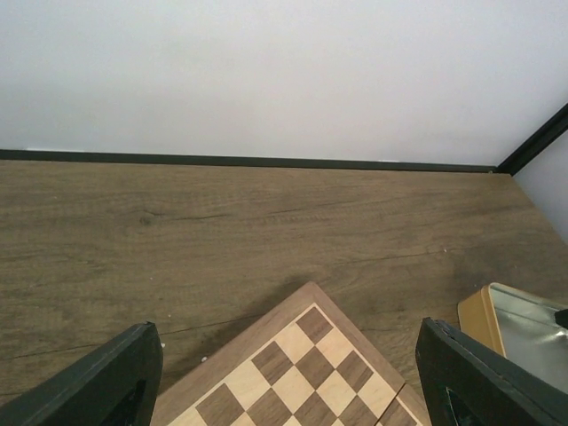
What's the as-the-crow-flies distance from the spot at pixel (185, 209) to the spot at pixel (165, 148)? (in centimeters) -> Straight line: 11.4 centimeters.
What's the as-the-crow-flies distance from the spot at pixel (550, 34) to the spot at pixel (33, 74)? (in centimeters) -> Straight line: 69.0 centimeters.
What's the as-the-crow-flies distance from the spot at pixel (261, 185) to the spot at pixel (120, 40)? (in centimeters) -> Straight line: 24.0 centimeters.
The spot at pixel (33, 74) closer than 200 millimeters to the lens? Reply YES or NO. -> NO
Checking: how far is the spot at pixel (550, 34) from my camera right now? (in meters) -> Approximately 0.516 meters.
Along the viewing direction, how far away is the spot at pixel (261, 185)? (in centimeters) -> 49.9 centimeters or so.
